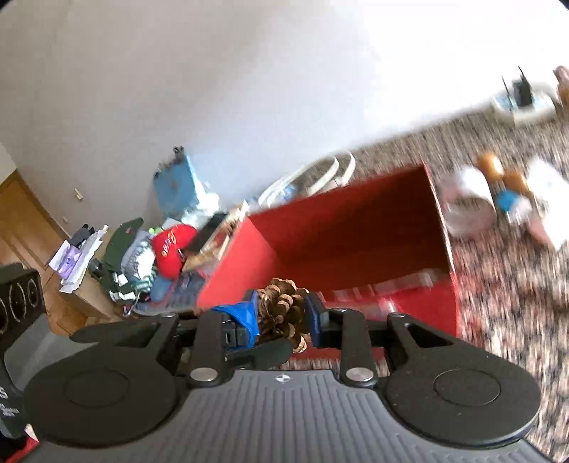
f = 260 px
If you stretched a string from the spot at pixel (112,173) straight to the spot at pixel (366,94), how long would it be?
a) 214.9 cm b) 114.8 cm c) 402.2 cm d) 61.3 cm
-> b
So which is further, the spot at pixel (112,173) or the spot at pixel (451,320)?
a) the spot at pixel (451,320) b) the spot at pixel (112,173)
-> b
Camera distance of the spot at pixel (269,254)?
a) 266.7 cm b) 46.6 cm c) 83.4 cm d) 149.1 cm
-> b
How far is the spot at pixel (147,120) to the spot at pixel (269,254)?
a) 74.3 cm b) 44.0 cm
-> a
